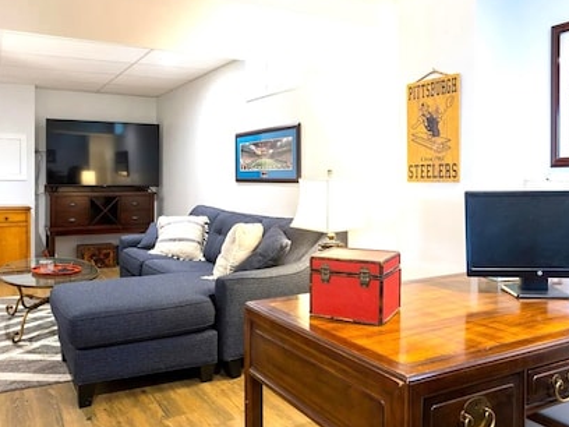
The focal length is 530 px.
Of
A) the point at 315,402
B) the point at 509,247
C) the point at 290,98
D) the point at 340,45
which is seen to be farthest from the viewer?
the point at 290,98

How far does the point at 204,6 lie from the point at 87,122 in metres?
4.13

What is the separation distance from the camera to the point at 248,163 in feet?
15.5

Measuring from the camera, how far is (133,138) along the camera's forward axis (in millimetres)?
6488

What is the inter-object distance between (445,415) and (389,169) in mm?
2012

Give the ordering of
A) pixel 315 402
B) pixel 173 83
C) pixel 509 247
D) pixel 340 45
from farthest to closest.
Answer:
1. pixel 173 83
2. pixel 340 45
3. pixel 509 247
4. pixel 315 402

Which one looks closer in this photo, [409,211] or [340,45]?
[409,211]

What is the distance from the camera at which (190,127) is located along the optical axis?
19.5 feet

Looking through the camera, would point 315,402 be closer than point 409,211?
Yes

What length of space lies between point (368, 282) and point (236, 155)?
11.5 ft

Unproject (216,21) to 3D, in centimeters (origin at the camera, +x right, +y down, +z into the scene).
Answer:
(-37, -105, 282)

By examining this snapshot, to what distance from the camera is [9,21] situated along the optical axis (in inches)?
107

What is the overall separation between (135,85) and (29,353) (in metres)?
3.60

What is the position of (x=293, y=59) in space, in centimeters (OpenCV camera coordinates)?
(7, -120, 408)

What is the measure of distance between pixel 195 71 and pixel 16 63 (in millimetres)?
1745

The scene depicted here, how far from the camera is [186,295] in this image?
300 centimetres

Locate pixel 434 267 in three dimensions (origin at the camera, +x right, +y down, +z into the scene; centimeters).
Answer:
(75, 27, 276)

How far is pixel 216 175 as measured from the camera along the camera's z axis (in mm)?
5354

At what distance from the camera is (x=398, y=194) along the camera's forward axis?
9.82 ft

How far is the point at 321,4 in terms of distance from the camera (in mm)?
2783

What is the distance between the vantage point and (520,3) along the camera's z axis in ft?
8.59

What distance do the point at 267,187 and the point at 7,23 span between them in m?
2.40

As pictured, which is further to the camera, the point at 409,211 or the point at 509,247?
the point at 409,211
